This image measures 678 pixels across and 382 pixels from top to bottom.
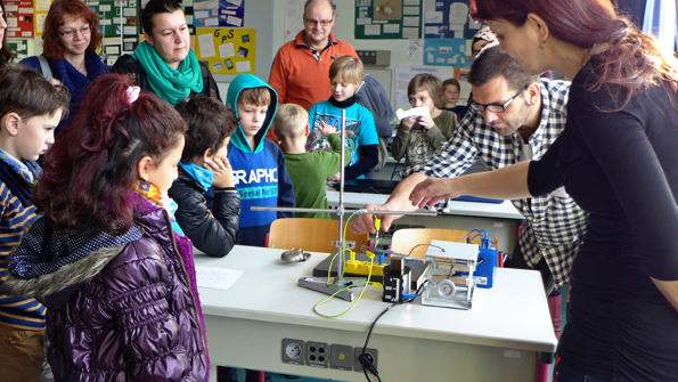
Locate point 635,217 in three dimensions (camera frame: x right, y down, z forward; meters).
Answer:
(0.43, 0.04, 0.98)

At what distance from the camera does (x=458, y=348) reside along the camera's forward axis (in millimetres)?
1598

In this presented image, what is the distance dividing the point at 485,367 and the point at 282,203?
3.99 ft

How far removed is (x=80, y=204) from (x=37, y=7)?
20.5 ft

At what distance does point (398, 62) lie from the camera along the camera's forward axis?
5855mm

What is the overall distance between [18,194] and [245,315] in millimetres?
677

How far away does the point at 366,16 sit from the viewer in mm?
5843

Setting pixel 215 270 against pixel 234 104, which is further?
pixel 234 104

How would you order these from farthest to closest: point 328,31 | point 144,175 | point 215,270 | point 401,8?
point 401,8 > point 328,31 > point 215,270 > point 144,175

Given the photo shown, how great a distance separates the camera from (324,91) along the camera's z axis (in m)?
3.82

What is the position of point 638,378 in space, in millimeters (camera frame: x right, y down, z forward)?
(479, 299, 1077)

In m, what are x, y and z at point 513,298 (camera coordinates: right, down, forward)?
(0.47, 0.29, 1.79)

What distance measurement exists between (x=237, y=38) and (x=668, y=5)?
11.9 ft

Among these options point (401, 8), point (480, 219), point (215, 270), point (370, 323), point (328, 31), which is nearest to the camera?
point (370, 323)

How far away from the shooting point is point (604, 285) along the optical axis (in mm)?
1104

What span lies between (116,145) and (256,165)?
121 centimetres

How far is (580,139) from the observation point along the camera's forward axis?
1.07m

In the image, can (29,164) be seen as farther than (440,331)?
Yes

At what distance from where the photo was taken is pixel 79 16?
271 centimetres

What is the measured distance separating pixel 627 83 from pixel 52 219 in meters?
1.04

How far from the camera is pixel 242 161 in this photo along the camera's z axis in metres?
2.47

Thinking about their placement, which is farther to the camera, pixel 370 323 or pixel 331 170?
pixel 331 170

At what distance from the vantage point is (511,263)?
2859 mm
